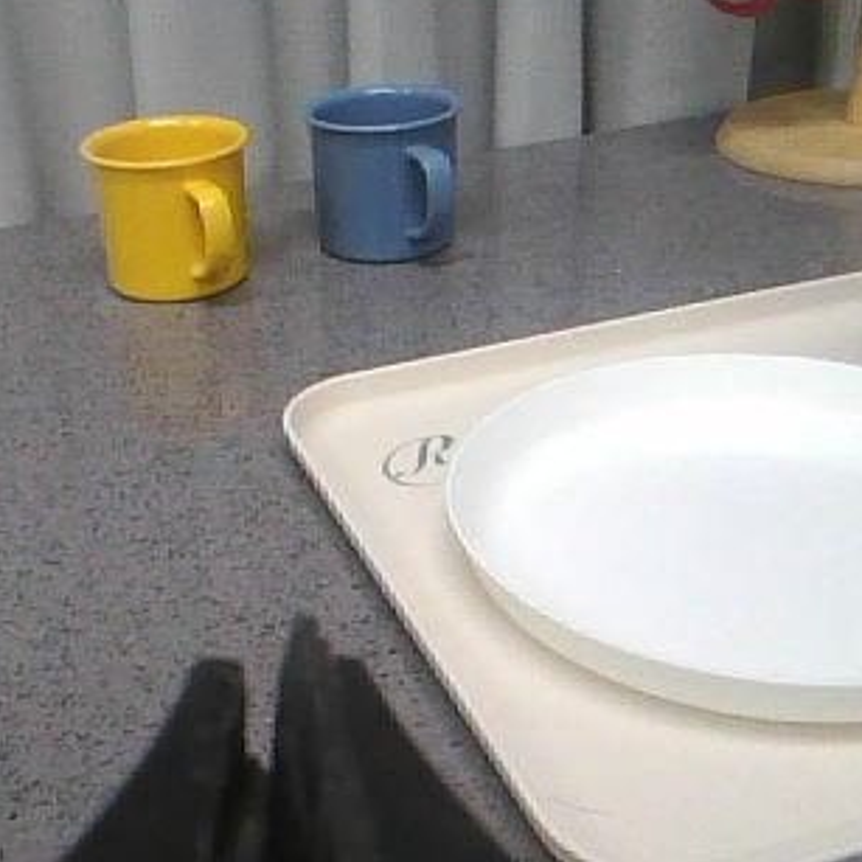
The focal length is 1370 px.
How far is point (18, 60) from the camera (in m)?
0.722
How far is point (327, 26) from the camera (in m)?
0.773
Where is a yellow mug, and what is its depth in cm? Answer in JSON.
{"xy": [167, 169], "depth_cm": 59.9}
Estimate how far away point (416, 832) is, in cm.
8.8
